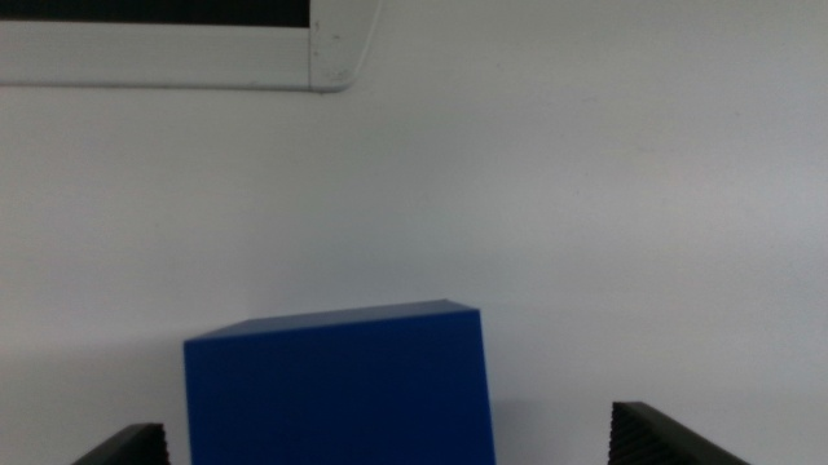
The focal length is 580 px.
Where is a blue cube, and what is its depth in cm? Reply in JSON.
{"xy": [339, 385], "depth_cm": 11.4}
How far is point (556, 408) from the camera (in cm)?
15.1
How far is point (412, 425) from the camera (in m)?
0.116
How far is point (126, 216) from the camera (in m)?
0.150
